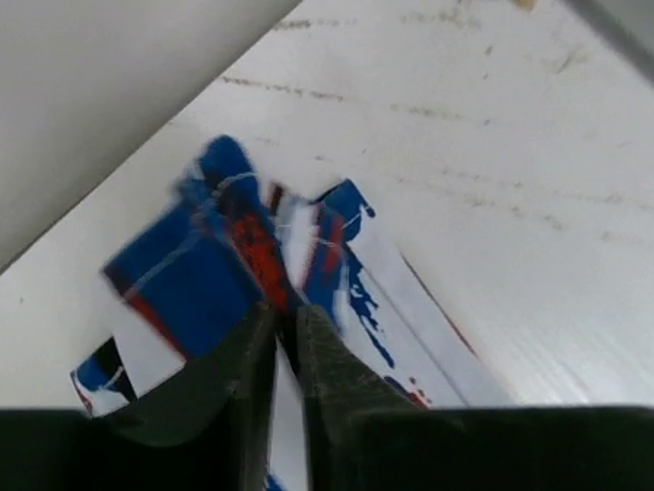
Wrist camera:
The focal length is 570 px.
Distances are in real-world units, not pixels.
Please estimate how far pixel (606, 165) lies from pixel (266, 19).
162 millimeters
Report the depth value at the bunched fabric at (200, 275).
192 millimeters
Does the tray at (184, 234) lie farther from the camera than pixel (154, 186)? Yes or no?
no tray in this image
